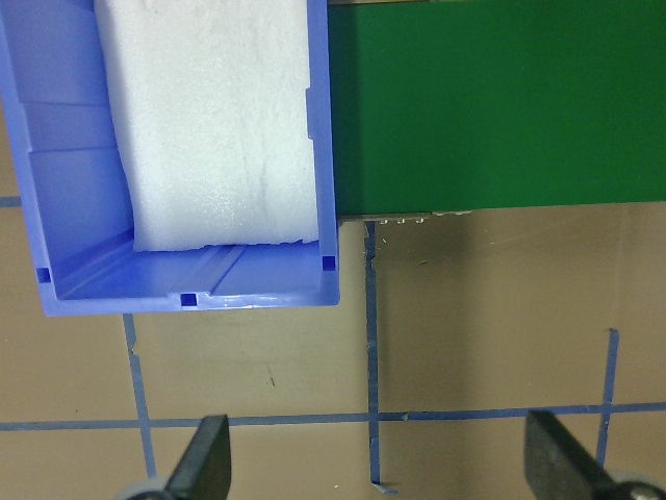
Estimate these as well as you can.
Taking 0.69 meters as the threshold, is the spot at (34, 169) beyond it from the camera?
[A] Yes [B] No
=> B
